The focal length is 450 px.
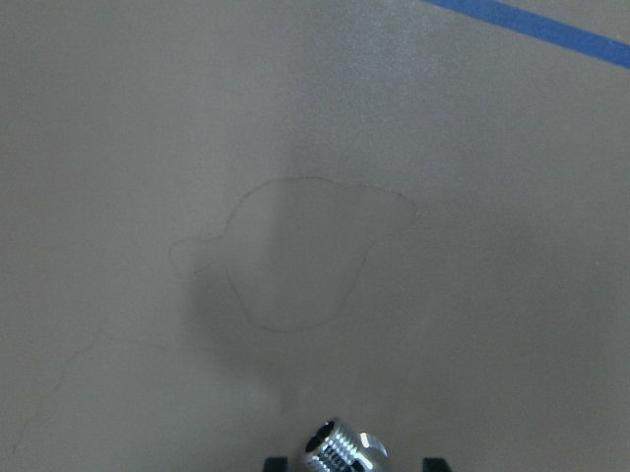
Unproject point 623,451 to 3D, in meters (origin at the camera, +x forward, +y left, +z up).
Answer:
(0.198, -0.136, -0.096)

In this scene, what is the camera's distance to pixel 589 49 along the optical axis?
0.202 m

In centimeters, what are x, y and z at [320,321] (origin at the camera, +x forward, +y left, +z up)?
(19.9, -0.2, -3.8)

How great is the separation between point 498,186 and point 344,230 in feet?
0.233

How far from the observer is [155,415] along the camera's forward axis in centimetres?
19.8

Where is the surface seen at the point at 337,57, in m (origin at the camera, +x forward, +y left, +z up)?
(0.202, -0.010, 0.079)

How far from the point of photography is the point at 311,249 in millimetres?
200

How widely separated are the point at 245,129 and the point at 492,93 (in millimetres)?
111

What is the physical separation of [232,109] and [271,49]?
3.2 cm

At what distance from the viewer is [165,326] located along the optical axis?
0.653 ft

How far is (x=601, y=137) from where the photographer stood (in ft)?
0.660

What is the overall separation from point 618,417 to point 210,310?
18.6 centimetres

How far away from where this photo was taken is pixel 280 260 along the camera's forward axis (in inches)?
7.86

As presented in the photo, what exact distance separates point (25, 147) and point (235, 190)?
0.095 m

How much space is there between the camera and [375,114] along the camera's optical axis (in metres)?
0.201

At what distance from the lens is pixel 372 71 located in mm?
202

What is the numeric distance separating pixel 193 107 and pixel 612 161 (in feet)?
0.615

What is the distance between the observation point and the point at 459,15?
20.2 centimetres
